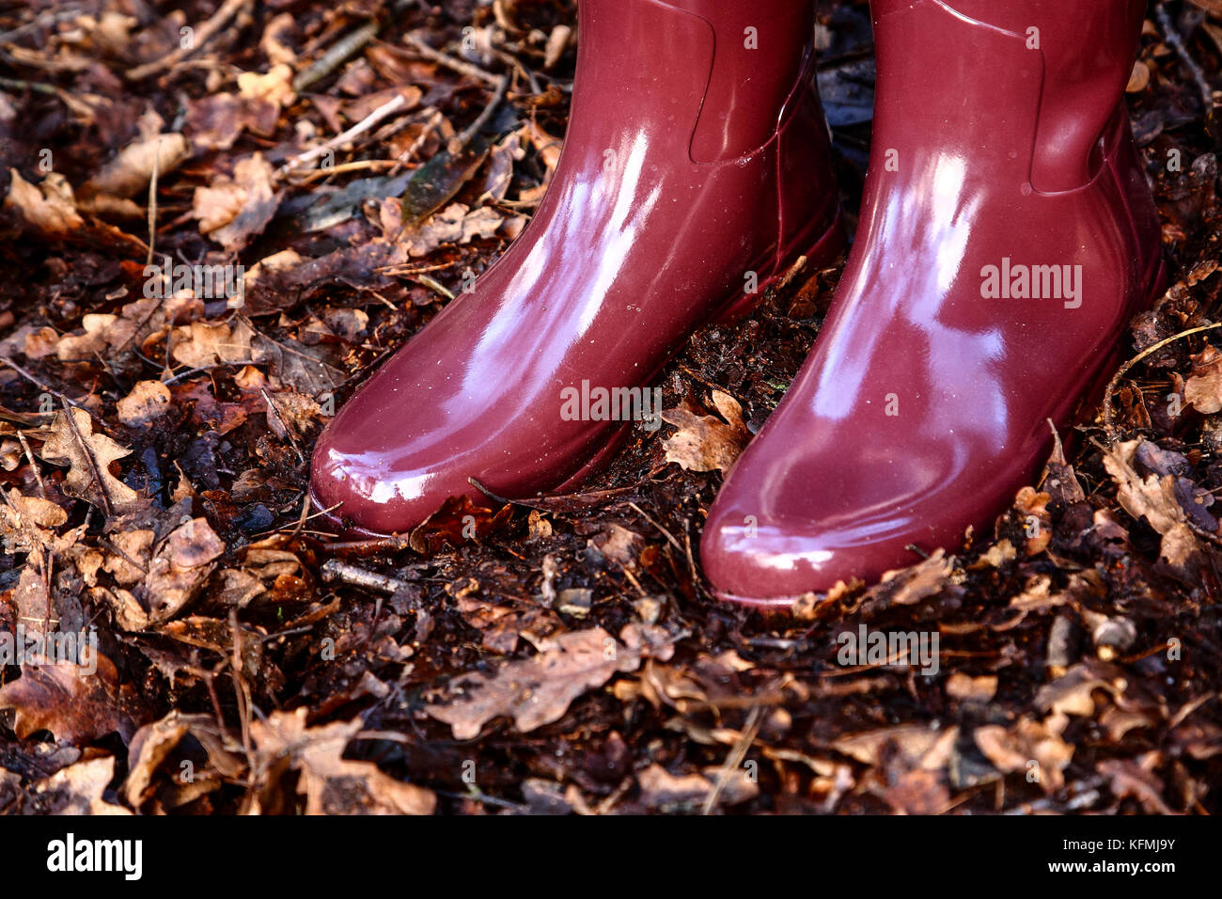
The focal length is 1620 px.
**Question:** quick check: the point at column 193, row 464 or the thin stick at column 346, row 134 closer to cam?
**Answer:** The point at column 193, row 464.

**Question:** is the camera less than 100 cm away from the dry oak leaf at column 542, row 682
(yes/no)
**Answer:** Yes.

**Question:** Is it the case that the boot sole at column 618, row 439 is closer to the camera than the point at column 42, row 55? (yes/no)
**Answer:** Yes.

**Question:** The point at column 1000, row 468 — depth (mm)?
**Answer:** About 620 mm.

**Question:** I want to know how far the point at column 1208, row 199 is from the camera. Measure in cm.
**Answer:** About 75.2 cm.

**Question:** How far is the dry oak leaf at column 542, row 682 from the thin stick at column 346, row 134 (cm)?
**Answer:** About 42.7 cm.

